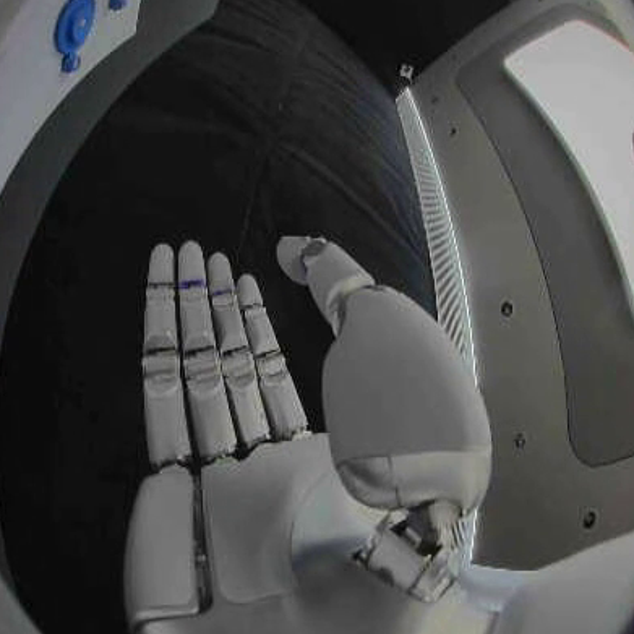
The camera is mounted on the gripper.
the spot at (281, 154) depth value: 77 centimeters
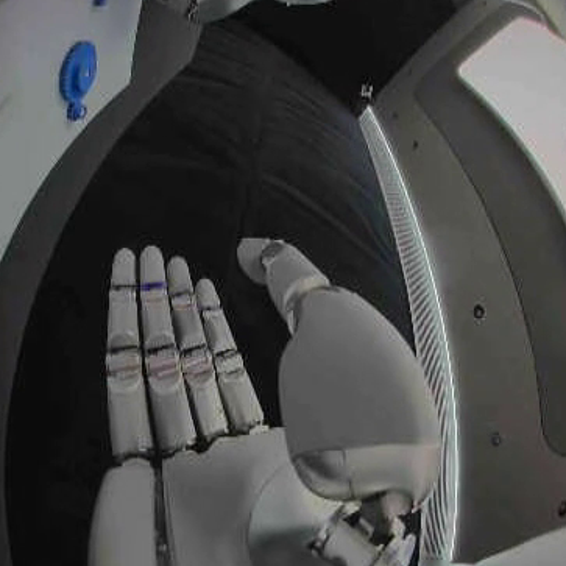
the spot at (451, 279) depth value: 124 centimeters
